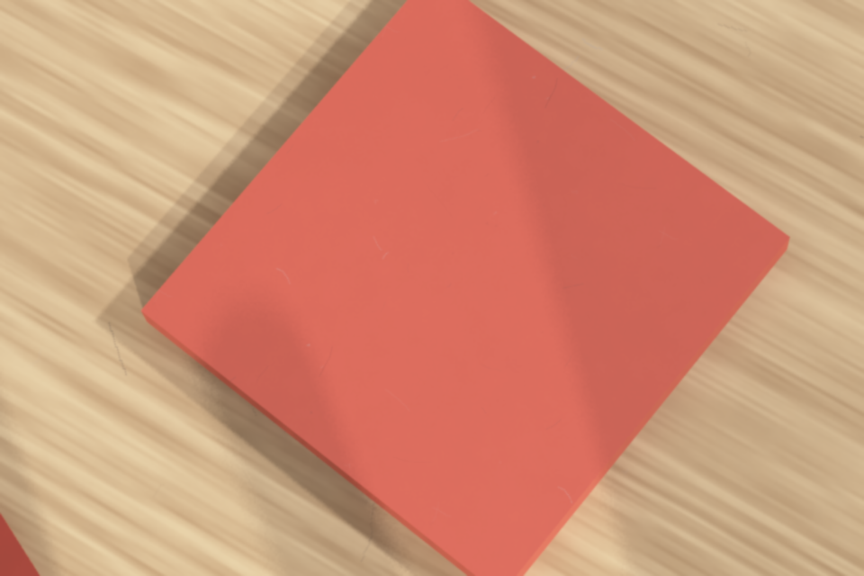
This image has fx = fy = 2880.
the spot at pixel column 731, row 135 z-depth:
660 millimetres
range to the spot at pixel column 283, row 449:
645 millimetres
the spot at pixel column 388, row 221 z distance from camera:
649 millimetres
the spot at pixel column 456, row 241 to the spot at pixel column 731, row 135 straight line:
69 millimetres
